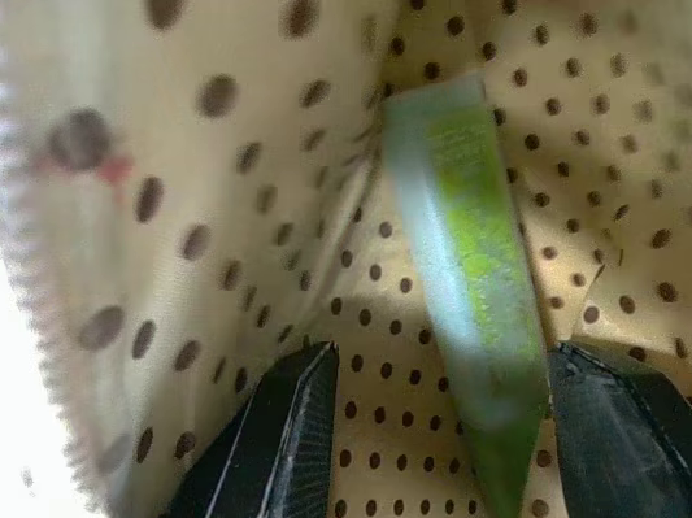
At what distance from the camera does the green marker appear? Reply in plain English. 10.4 cm from the camera.
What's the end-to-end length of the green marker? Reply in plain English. Maybe 7.9 cm.
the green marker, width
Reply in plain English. 2.2 cm or so.
